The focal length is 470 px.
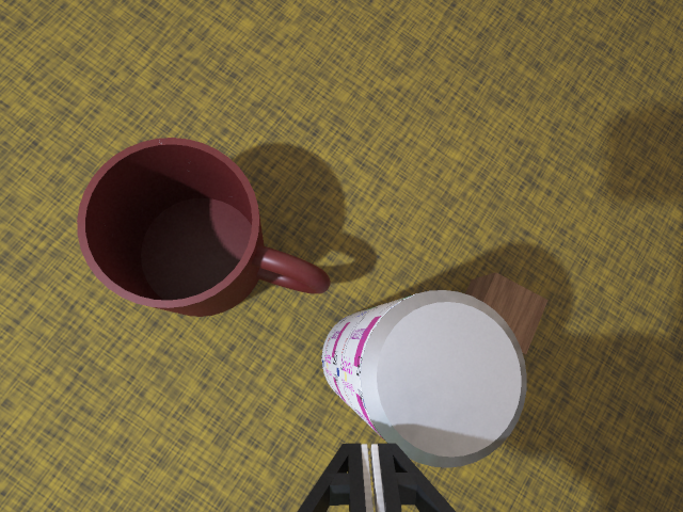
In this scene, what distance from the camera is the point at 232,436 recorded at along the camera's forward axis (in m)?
0.253

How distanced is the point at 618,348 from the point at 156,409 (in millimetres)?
277

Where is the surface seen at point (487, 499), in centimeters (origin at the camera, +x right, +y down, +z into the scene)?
(8.3, 13.9, 26.5)

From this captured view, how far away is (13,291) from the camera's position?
0.822 feet

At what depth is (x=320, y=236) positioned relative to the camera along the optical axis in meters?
0.279

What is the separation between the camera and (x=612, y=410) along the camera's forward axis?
284mm

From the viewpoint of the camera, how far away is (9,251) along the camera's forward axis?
25.4cm

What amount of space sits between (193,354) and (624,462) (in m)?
0.262

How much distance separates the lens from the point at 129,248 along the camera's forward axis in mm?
239

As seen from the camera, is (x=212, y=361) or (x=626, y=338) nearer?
(x=212, y=361)

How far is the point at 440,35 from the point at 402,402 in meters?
0.265

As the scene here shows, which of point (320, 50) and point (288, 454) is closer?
point (288, 454)

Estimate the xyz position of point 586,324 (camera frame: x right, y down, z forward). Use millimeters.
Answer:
(153, 43, 292)

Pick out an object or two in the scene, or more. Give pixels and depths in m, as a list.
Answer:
- cube [510, 304]: 0.252 m
- can [430, 374]: 0.138 m
- mug [181, 230]: 0.264 m

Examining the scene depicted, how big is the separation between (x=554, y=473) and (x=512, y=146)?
0.202 meters

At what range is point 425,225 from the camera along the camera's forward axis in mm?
289

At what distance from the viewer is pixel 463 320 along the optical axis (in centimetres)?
14.3

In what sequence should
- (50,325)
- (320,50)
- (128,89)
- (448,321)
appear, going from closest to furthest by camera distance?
(448,321)
(50,325)
(128,89)
(320,50)
